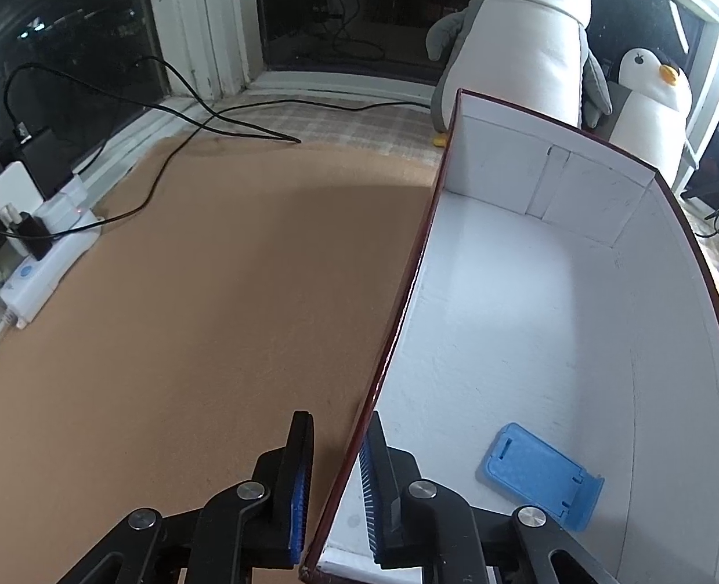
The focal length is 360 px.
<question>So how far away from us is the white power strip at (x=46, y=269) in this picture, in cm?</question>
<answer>Approximately 22 cm</answer>
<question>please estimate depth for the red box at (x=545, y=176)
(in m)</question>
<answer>Approximately 0.27 m</answer>
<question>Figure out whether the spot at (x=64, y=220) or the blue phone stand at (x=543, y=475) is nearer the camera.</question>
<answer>The blue phone stand at (x=543, y=475)</answer>
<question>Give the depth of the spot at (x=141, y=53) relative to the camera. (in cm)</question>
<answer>Approximately 35 cm</answer>
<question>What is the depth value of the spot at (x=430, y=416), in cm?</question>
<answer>Approximately 19 cm</answer>
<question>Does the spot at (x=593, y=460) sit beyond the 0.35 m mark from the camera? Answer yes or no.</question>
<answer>No</answer>
